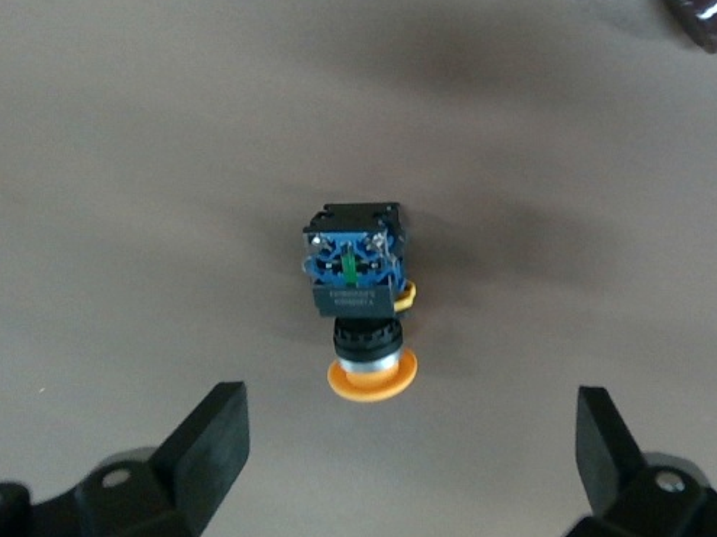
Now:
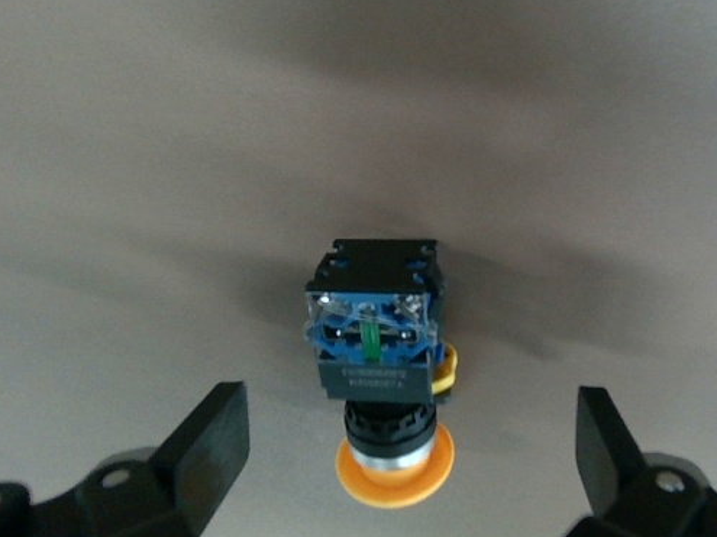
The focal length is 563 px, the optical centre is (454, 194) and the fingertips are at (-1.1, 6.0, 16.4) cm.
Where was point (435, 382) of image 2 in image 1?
[396, 302]
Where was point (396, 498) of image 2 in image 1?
[372, 393]
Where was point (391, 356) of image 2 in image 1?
[364, 280]
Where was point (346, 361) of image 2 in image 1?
[332, 285]
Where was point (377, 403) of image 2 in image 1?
[355, 319]
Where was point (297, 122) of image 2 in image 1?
[296, 108]
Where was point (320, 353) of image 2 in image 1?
[314, 281]
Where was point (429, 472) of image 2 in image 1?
[397, 376]
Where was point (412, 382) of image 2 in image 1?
[379, 300]
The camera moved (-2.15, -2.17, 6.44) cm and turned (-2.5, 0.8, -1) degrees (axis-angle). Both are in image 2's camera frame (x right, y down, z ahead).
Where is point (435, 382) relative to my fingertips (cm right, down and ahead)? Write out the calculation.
In image 1: (396, 302)
Lens distortion: small
With the camera's turn undone = (396, 302) rotated by (2.5, -0.8, 1) degrees = (387, 276)
Parallax in y = 276 - 382 = -106 px
Pixels from centre = 276 - 194 = 82 px
Depth = (focal length * move down - pixels from centre * move ahead) / parallax = (563 * (-2.17) - 82 * 6.44) / (-106) = (-1221.71 - 528.08) / (-106) = -1749.79 / (-106) = 16.5 cm
Right of the camera = (x - centre x) * depth / focal length = (435 - 454) * 16.5 / 563 = -0.6 cm
Down from the camera = (y - centre y) * depth / focal length = (382 - 194) * 16.5 / 563 = 5.5 cm
Offset = (right, down, depth) - fingertips = (-0.6, 5.5, 16.5) - (-1.1, 6.0, 16.4) = (0.5, -0.5, 0.1) cm
If I closed now, would that point be between the fingertips? yes
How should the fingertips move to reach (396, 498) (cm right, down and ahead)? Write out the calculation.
In image 1: (372, 393)
Lens distortion: small
With the camera's turn undone = (372, 393) rotated by (2.5, -0.8, 1) degrees = (362, 365)
Parallax in y = 365 - 498 = -133 px
Pixels from centre = 365 - 194 = 171 px
Depth = (focal length * move down - pixels from centre * move ahead) / parallax = (563 * (-2.17) - 171 * 6.44) / (-133) = (-1221.71 - 1101.24) / (-133) = -2322.95 / (-133) = 17.5 cm
Right of the camera = (x - centre x) * depth / focal length = (396 - 454) * 17.5 / 563 = -1.8 cm
Down from the camera = (y - centre y) * depth / focal length = (498 - 194) * 17.5 / 563 = 9.4 cm
Offset = (right, down, depth) - fingertips = (-1.8, 9.4, 17.5) - (-1.1, 6.0, 16.4) = (-0.7, 3.4, 1.1) cm
If I closed now, would that point be between the fingertips? no
